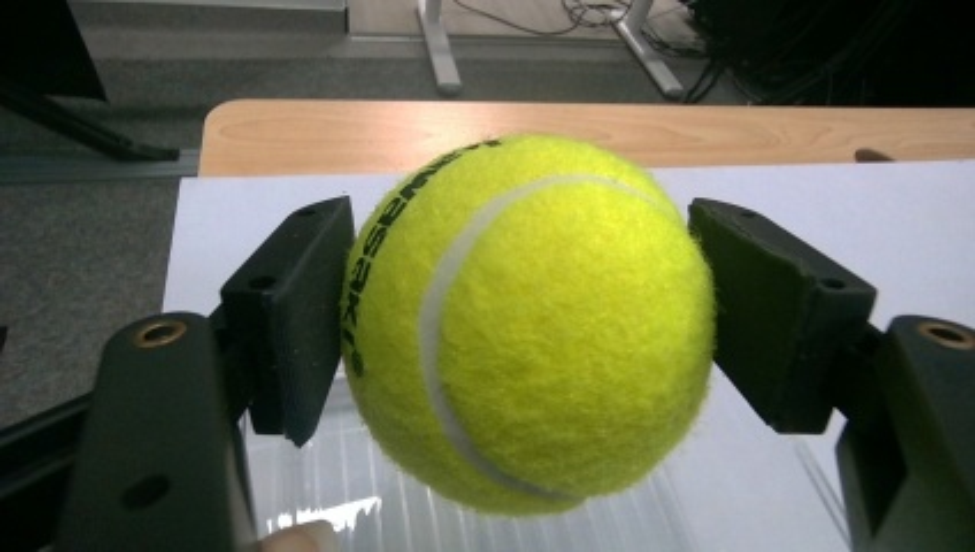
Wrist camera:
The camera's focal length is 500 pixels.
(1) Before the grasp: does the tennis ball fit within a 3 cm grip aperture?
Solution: No.
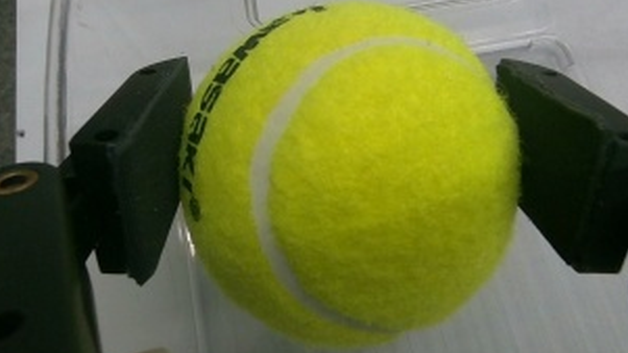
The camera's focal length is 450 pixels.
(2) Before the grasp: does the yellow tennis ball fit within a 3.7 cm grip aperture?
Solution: No.
